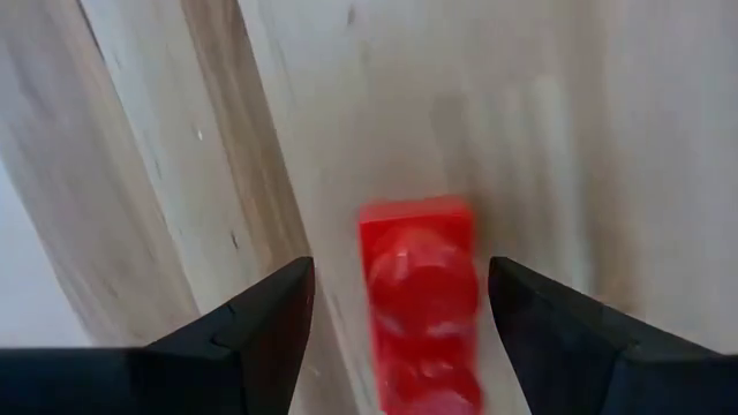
(1) sideways move needed to align with the red block at (x=419, y=302)? [cm] Digits only. Positive means right.
Solution: +0.3
(2) How much should the hand move up or down, in its own frame, to line up with the red block at (x=419, y=302)? [cm] Digits only. Positive means up.
Solution: -0.3
